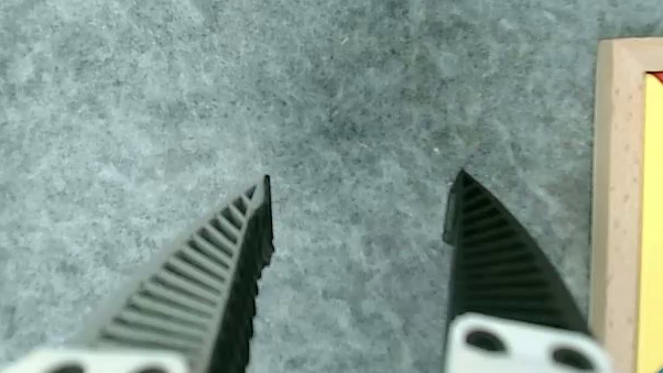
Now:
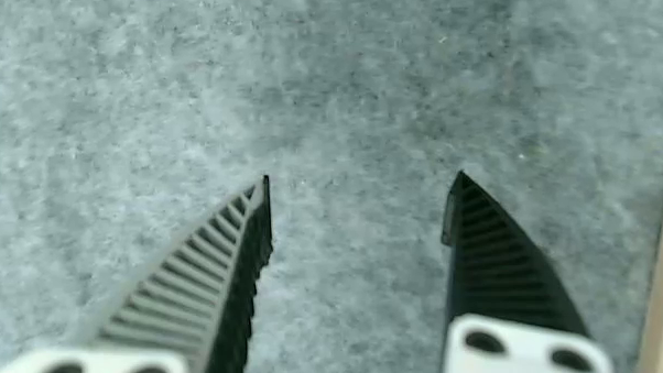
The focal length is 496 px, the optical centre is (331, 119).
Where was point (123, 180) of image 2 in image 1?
[41, 208]
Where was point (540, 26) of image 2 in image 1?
[438, 20]
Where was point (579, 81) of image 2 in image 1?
[485, 70]
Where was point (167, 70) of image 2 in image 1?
[76, 94]
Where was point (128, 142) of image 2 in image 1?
[42, 168]
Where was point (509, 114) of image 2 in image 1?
[418, 109]
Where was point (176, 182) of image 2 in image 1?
[94, 204]
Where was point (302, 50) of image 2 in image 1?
[206, 62]
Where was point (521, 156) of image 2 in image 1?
[436, 150]
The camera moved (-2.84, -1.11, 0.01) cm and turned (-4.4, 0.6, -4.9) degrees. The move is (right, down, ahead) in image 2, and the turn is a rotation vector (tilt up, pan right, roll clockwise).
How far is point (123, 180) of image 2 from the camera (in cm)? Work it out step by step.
Match in image 1: (41, 208)
Lens distortion: small
Without the rotation = (41, 208) rotated by (4.4, -0.6, 4.9) degrees = (32, 144)
Parallax in x = 32 - 123 = -91 px
Pixels from centre = 32 - 331 = -299 px
Depth = (focal length * move right - pixels from centre * move ahead) / parallax = (496 * (-2.84) - (-299) * 0.01) / (-91) = (-1408.64 - (-2.99)) / (-91) = -1405.65 / (-91) = 15.4 cm
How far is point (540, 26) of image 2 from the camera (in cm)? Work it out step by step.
Match in image 1: (438, 20)
Lens distortion: small
Without the rotation = (438, 20) rotated by (4.4, -0.6, 4.9) degrees = (444, -10)
Parallax in x = 444 - 540 = -96 px
Pixels from centre = 444 - 331 = 113 px
Depth = (focal length * move right - pixels from centre * move ahead) / parallax = (496 * (-2.84) - 113 * 0.01) / (-96) = (-1408.64 - 1.13) / (-96) = -1409.77 / (-96) = 14.7 cm
